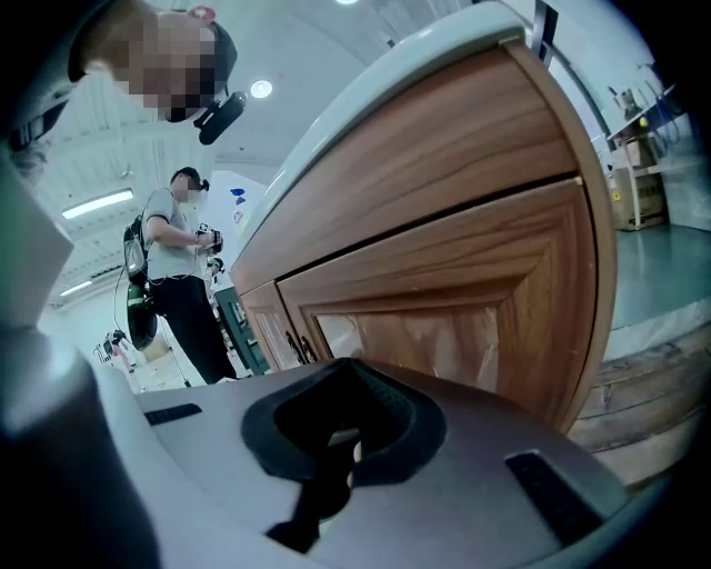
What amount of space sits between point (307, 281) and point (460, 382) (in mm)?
155

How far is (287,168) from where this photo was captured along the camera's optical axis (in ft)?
0.409

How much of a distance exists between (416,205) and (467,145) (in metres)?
0.038

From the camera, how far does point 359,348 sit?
153 mm

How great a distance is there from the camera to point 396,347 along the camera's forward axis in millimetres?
124

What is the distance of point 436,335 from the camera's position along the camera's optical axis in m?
0.099

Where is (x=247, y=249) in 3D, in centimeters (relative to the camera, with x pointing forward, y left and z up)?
(24.8, 17.4, 4.8)

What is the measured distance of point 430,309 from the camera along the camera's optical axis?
0.095 meters

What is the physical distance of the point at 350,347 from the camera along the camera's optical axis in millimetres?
162

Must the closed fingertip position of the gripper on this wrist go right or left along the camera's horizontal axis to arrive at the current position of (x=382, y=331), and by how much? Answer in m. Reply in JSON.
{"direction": "right", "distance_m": 0.031}

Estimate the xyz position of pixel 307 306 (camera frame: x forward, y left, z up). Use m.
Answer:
(0.180, 0.050, -0.030)

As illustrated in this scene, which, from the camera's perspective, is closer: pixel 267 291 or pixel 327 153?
pixel 327 153

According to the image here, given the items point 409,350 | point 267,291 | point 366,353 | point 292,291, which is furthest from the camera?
point 267,291

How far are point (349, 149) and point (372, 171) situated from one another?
2.4 centimetres

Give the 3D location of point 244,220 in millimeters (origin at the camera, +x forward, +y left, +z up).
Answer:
(385, 284, 154)

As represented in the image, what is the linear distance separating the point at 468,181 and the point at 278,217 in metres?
0.165

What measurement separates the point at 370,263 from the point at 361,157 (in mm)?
66

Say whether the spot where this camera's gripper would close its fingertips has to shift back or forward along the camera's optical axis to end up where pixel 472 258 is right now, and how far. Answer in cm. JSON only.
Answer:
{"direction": "back", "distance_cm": 3.8}

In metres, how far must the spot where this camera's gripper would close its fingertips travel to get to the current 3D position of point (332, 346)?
0.082

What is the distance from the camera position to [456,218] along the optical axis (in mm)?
68

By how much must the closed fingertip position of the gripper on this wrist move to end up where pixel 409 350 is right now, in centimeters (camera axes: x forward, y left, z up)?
(1.0, -4.9, -0.1)

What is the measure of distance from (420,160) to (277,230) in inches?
5.99

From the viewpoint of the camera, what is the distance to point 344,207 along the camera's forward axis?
107 mm

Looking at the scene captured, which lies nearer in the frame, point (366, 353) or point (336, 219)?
point (336, 219)

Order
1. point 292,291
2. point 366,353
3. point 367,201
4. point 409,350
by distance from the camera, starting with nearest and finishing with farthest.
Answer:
point 367,201, point 409,350, point 366,353, point 292,291

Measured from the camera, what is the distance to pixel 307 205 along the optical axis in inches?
5.05

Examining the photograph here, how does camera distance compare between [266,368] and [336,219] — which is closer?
[336,219]
